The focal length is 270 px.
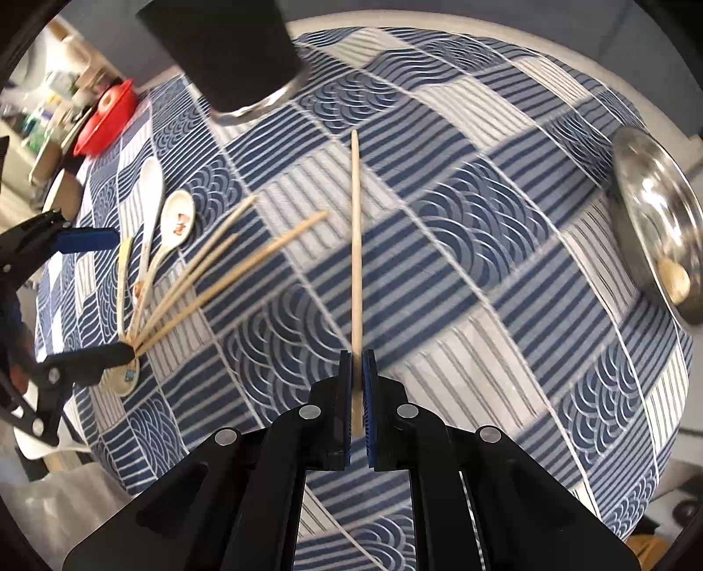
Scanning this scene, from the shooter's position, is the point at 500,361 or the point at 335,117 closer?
the point at 500,361

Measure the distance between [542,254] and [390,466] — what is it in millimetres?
141

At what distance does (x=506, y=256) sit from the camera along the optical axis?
0.439ft

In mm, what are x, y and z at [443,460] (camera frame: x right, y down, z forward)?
(24, 42, 56)

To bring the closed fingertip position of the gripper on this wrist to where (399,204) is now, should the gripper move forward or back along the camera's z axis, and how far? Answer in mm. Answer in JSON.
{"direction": "forward", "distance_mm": 23}

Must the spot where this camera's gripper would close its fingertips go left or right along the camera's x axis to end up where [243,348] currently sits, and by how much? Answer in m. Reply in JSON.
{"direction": "left", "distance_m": 0.066}

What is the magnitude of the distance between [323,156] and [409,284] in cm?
10.7

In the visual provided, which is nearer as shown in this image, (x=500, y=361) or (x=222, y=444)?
(x=222, y=444)

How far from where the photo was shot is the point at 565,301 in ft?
0.397

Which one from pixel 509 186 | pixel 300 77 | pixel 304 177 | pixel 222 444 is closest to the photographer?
pixel 222 444

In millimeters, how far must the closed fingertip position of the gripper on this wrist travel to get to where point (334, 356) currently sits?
17

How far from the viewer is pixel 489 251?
136mm

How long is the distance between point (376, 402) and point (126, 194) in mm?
346

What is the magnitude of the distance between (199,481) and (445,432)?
6.9cm

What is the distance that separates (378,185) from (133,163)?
0.326 m

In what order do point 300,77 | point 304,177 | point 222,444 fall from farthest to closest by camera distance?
point 300,77 > point 304,177 > point 222,444

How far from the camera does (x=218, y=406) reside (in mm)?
150

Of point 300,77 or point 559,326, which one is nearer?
point 559,326

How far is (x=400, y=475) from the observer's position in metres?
0.122

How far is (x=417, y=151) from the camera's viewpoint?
157 millimetres

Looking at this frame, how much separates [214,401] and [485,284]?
0.180m

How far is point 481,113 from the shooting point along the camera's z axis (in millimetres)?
155

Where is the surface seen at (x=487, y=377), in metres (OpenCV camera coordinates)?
(0.072, 0.045, 0.124)

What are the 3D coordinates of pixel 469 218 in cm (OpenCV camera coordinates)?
(6.9, -4.3, 14.2)

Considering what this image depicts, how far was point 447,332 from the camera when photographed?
0.438ft

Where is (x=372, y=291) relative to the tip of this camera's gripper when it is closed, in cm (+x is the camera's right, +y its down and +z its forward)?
(1.1, -3.7, 1.6)

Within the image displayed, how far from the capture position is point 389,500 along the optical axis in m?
0.120
